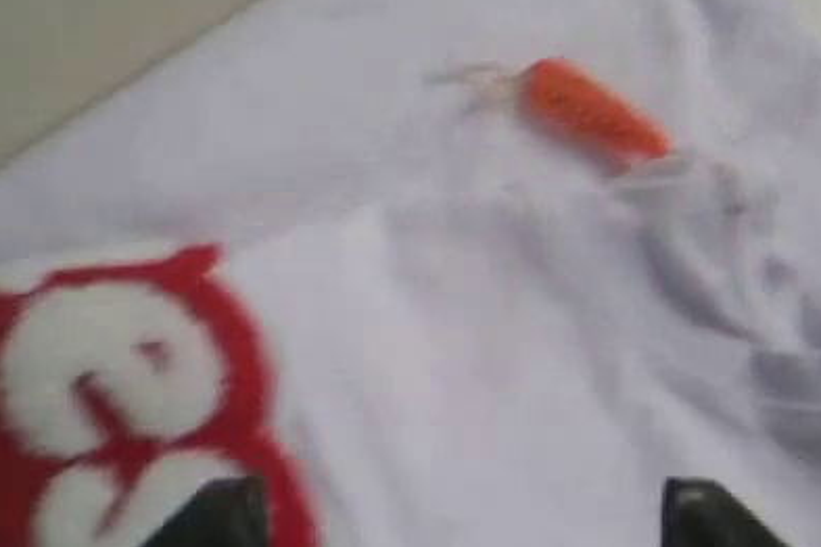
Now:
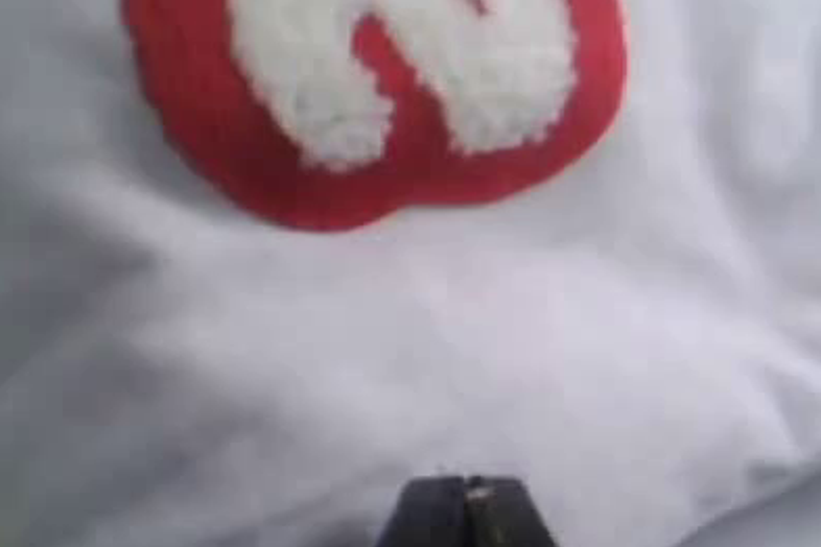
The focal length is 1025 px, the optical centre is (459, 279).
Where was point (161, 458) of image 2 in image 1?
out of view
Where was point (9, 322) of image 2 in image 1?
out of view
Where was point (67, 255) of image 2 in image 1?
out of view
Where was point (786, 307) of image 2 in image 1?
out of view
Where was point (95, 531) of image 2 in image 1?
out of view
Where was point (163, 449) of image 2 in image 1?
out of view
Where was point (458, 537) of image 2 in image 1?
on the gripper
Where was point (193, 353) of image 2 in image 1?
out of view
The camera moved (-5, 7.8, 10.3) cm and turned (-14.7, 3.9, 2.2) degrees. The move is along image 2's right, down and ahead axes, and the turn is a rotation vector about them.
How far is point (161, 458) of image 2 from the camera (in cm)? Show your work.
Match in image 1: out of view, so can't triangulate
Depth by eye ≈ 14.5 cm
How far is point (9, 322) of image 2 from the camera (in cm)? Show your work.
Match in image 1: out of view, so can't triangulate
Depth by eye ≈ 14.7 cm
